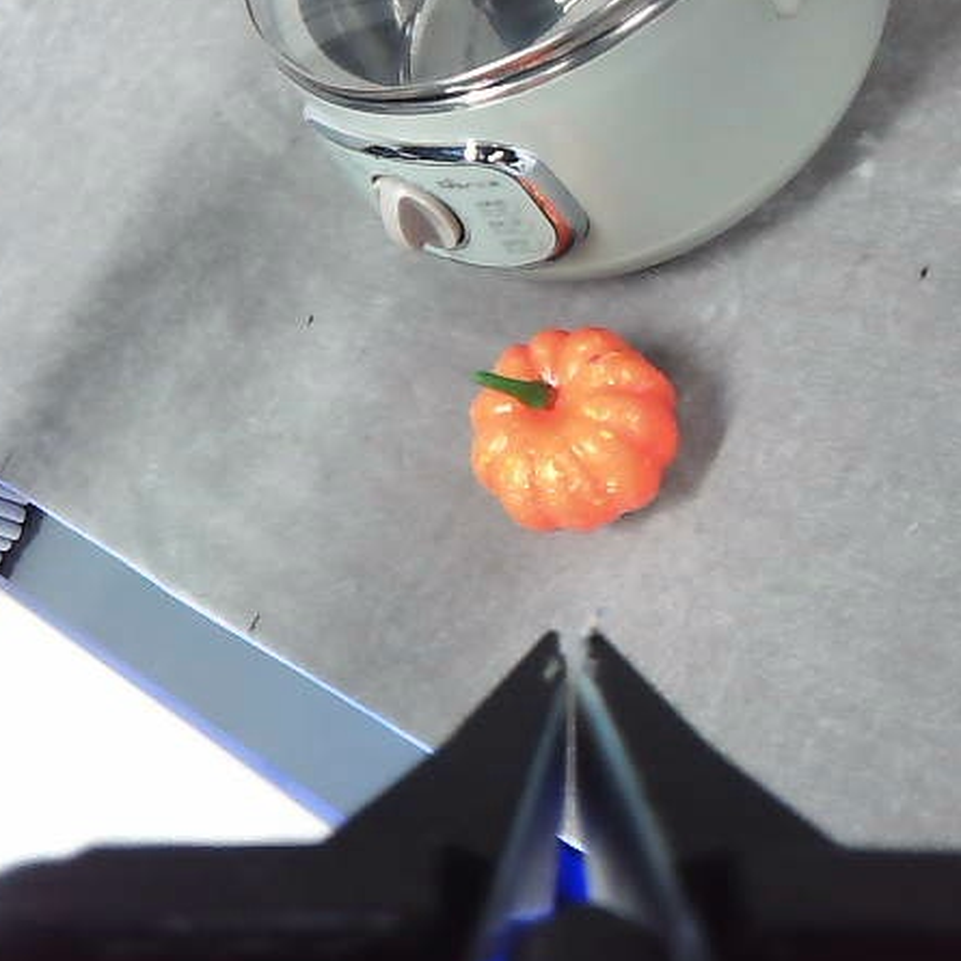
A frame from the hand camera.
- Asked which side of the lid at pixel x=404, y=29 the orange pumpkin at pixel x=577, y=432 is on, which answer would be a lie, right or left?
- Left
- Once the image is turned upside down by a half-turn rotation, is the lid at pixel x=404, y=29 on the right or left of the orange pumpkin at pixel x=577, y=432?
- Right
